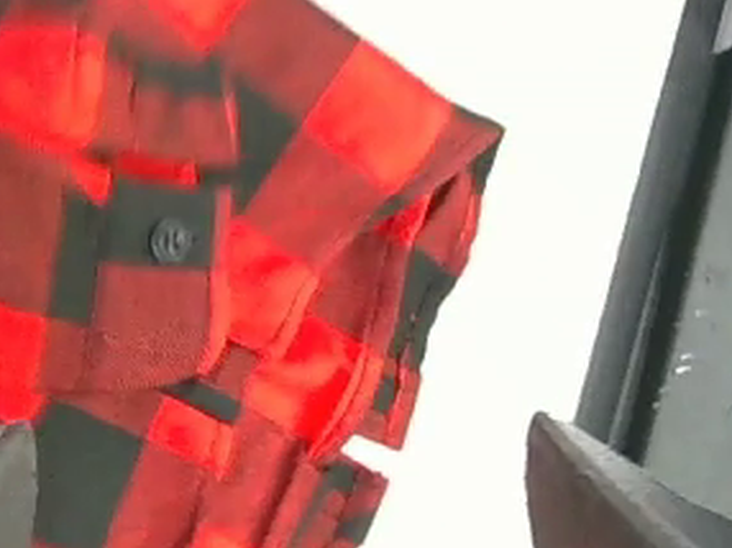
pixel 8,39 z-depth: 28.8 cm
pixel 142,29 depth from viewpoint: 31.5 cm
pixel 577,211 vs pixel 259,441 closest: pixel 259,441
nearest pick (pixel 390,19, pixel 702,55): pixel 390,19
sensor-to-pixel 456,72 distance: 39.2 cm
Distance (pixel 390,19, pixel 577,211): 10.6 cm
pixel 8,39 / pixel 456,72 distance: 17.3 cm
